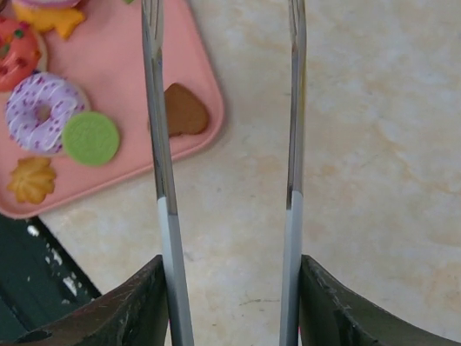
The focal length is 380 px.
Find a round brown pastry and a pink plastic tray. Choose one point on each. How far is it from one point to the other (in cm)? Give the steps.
Round brown pastry: at (31, 184), depth ≈ 32.1 cm
Pink plastic tray: at (97, 58), depth ≈ 33.2 cm
Difference in the image plane ≈ 12.4 cm
Depth difference = 33.2 − 32.1 = 1.1 cm
Straight-line distance = √(difference in the image plane² + depth difference²) = √(12.4² + 1.1²) = 12.4 cm
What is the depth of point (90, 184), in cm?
32.5
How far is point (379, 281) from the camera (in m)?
0.293
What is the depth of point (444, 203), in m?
0.291
